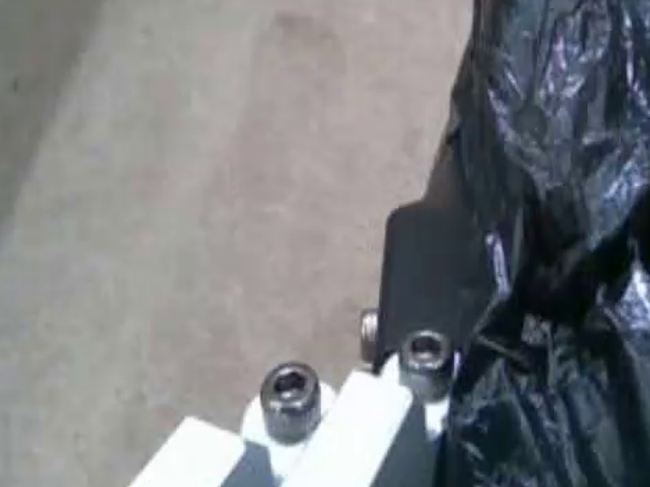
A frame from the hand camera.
I need to know: is the surface at <222, 128> over 20 cm from the camera? (Y/N)
Y
Please report the distance between the lens and the surface at <127, 391>.
The surface at <127, 391> is at a depth of 47.5 cm.
Distance of the surface at <161, 176> relative to the surface at <270, 175>?
The actual distance between the surface at <270, 175> and the surface at <161, 176> is close to 8.1 cm.
depth of the surface at <253, 257>
Measured from the camera, the surface at <253, 257> is 50.1 cm away.
Is the surface at <193, 70> less than 100 cm from the camera? (Y/N)
Y
depth of the surface at <161, 176>
The range from the camera to the surface at <161, 176> is 53.1 cm.
Give the depth of the surface at <270, 175> relative to the camera.
The camera is separated from the surface at <270, 175> by 52.4 cm.
Depth estimate for the surface at <427, 31>, please.
The surface at <427, 31> sits 56.3 cm from the camera.
